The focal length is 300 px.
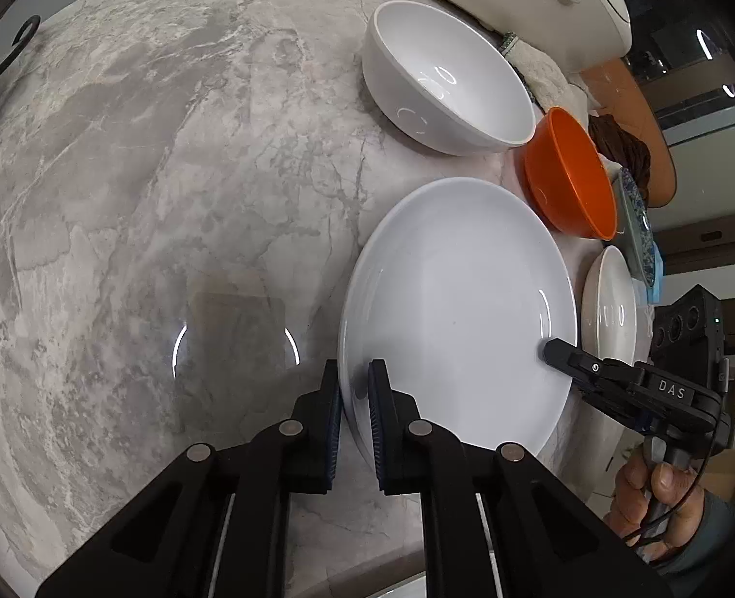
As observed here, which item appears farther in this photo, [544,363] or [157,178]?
[544,363]

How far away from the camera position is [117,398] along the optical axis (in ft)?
0.300

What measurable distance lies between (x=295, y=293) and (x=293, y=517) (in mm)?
114

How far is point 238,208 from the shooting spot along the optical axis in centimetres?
12.1

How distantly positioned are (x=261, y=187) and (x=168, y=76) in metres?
0.098

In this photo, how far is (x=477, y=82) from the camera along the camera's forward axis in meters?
0.160

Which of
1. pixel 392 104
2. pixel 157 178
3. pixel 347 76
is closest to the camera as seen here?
pixel 157 178

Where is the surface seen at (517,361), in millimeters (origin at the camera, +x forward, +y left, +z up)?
(172, -96, -40)

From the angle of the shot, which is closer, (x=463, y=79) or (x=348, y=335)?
(x=348, y=335)

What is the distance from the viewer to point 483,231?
164 millimetres

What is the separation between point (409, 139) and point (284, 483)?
0.182 meters

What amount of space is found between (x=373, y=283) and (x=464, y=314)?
5.8 cm

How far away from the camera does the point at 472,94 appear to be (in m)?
0.166

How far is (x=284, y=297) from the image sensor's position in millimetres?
128

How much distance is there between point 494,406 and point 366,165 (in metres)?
0.157

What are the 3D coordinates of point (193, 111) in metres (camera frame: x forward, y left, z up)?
(0.112, 0.088, 0.096)

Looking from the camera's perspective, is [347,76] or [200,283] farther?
[347,76]

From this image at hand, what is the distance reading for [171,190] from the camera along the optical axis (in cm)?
10.8

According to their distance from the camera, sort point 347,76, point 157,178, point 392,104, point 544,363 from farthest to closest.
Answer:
point 544,363 → point 347,76 → point 392,104 → point 157,178

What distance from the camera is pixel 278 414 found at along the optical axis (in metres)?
0.122

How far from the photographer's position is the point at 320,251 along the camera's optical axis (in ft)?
0.447

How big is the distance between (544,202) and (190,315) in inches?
9.20

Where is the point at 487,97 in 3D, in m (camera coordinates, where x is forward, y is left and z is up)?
(0.161, -0.085, 0.138)
